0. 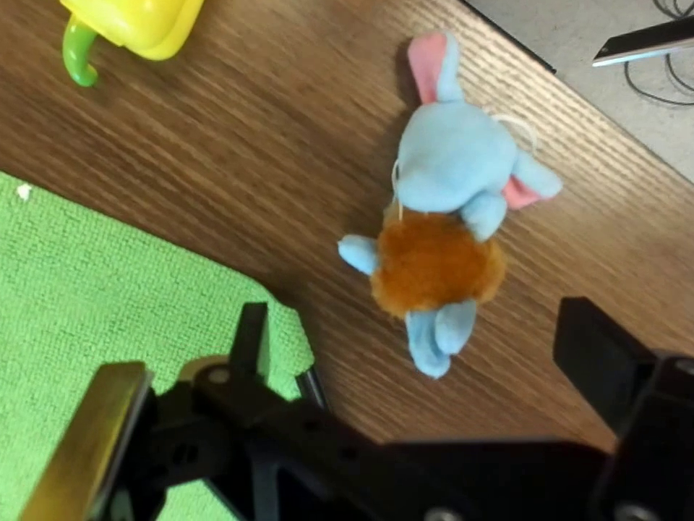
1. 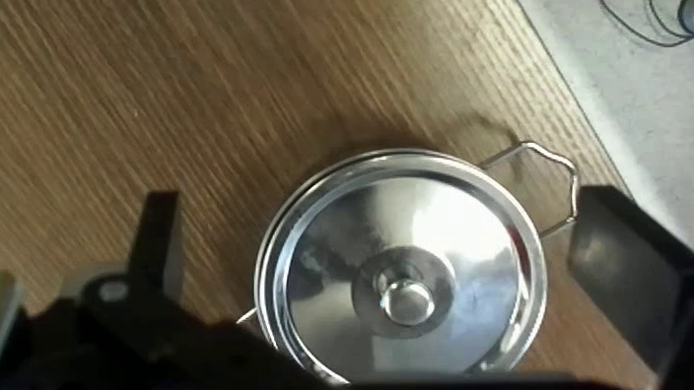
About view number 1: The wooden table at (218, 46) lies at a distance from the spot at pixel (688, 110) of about 97 cm.
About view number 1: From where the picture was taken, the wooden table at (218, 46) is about 26 cm away.
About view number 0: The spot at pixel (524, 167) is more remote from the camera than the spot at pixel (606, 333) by 3 cm.
